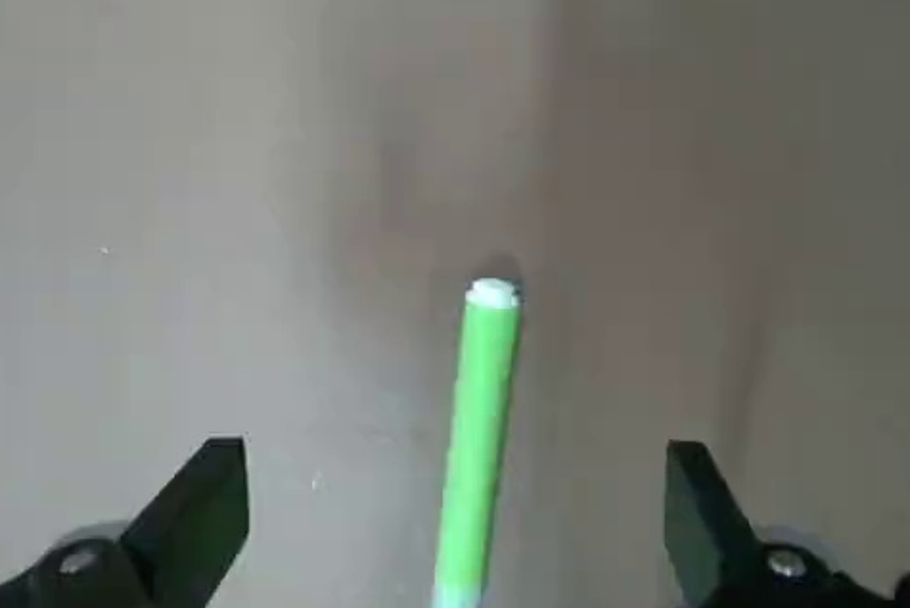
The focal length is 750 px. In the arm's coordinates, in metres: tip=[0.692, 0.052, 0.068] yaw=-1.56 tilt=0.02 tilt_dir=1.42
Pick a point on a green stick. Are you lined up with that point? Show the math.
Green stick: pixel (477, 449)
Spot straight below the gripper: (473, 384)
Gap right in the picture ≈ 0.001 m
Gap up in the picture ≈ -0.018 m
Picture right, in the arm's axes = (cos(yaw), sin(yaw)) = (cos(-1.56), sin(-1.56)) = (0.011, -1.000)
Picture up, in the arm's axes = (-sin(yaw), cos(yaw)) = (1.000, 0.011)
Move = gap right · picture right + gap up · picture up = 0.001 · (0.011, -1.000) + (-0.018) · (1.000, 0.011) = (-0.018, -0.001) m
Goal = tip + move = (0.692, 0.052) + (-0.018, -0.001) = (0.674, 0.051) m
Distance to move = √((-0.018)² + (-0.001)²) = 0.018 m
Lined up (within 0.02 m)? 0.018 < 0.02, so yes
